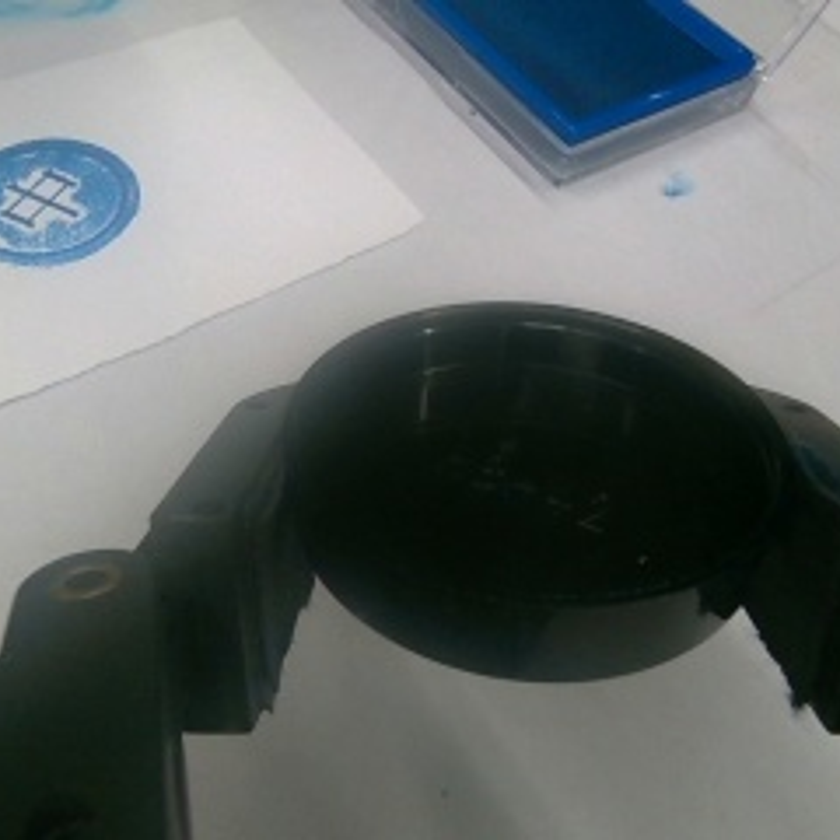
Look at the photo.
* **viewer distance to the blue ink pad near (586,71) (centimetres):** 23
